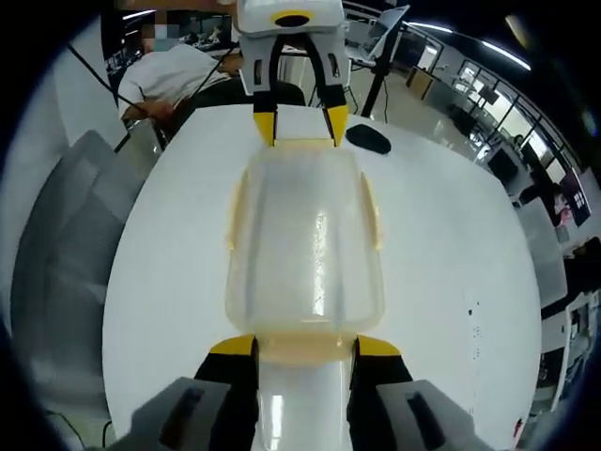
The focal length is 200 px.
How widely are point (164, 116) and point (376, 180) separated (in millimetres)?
795

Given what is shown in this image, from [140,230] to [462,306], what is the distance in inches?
21.14

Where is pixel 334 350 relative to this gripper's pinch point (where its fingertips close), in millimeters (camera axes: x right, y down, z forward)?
(9, 12, -23)

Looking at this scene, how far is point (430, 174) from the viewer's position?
0.375 m

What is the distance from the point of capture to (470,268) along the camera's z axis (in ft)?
0.901

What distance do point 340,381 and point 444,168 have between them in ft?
1.773

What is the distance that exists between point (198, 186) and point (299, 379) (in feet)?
1.000

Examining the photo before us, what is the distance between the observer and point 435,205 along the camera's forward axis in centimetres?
32.9

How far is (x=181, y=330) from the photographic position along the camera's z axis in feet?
0.607

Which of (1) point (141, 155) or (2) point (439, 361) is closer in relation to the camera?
(2) point (439, 361)

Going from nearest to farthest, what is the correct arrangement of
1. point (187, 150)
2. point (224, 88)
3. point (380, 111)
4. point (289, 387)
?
point (289, 387) < point (187, 150) < point (224, 88) < point (380, 111)

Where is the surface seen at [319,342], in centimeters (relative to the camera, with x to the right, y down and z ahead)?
(1.1, 6.1, 10.5)

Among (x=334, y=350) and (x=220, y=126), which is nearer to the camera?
(x=334, y=350)

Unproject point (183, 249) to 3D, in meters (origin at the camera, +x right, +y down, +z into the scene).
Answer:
(-0.157, 0.013, 0.230)

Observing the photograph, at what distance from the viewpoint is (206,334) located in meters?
0.189

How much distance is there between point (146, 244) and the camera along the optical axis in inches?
8.77

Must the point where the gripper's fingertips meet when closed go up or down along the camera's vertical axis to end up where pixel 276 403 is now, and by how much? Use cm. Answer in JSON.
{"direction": "down", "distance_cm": 12.8}

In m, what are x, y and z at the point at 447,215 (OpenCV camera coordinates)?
(0.298, -0.049, 0.323)

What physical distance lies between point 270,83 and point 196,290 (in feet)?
0.787

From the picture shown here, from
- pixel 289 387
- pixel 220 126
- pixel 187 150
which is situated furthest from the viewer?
pixel 220 126

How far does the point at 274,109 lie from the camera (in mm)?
159

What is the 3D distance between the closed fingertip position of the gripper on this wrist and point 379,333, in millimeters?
136

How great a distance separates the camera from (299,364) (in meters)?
0.189

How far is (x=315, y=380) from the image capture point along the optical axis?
18.2 cm

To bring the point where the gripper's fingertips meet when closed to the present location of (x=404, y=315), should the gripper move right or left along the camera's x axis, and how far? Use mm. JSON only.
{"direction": "right", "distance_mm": 126}

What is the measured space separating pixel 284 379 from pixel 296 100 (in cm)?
89.1

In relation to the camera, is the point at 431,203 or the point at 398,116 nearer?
the point at 431,203
